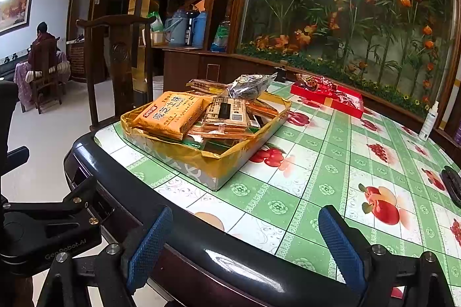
[request] Edge to edge, how wide is the silvery bag?
[reply] 0.045 meters
[request] What's the camera depth reading for the silvery bag?
[reply] 0.319 meters
[request] Along the viewing direction, how far away is the orange biscuit packet?
[reply] 0.243 meters
[request] which one closer to camera, the table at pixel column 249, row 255 or the red box?
[reply] the table
